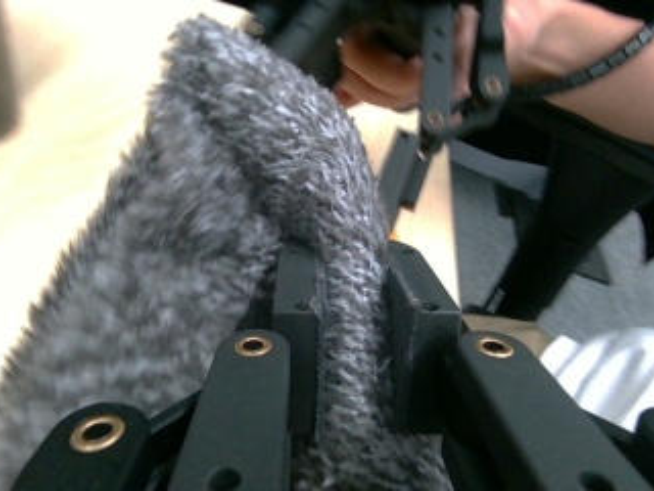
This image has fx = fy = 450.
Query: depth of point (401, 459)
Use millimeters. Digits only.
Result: 81
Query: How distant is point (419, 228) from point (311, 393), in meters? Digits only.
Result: 0.243
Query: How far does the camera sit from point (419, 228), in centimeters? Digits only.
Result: 30.8
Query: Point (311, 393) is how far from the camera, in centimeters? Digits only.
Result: 7.7
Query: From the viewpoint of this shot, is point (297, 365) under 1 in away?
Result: No
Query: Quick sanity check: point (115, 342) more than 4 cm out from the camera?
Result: Yes
